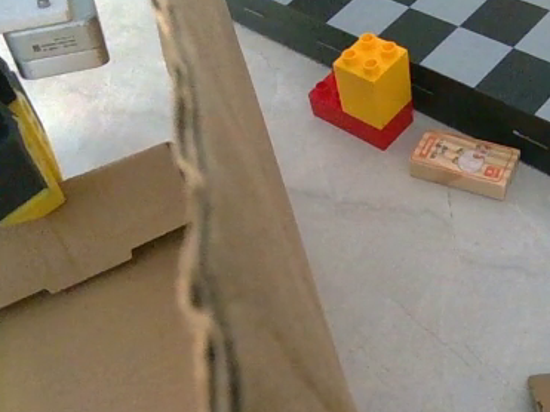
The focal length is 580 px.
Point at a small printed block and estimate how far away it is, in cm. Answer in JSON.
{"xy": [455, 160], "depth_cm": 34.4}
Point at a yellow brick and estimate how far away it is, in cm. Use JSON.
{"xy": [374, 82], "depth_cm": 33.1}
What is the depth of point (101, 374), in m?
0.330
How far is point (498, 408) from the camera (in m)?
0.280
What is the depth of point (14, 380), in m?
0.337
